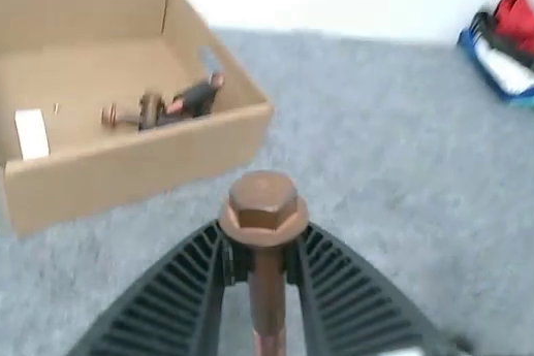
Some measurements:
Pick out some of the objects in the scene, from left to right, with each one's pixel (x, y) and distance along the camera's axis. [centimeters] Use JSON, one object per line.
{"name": "small white box", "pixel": [30, 124], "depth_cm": 35.8}
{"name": "black plastic part", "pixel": [163, 120], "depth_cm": 38.5}
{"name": "black plastic part", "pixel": [198, 99], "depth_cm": 40.1}

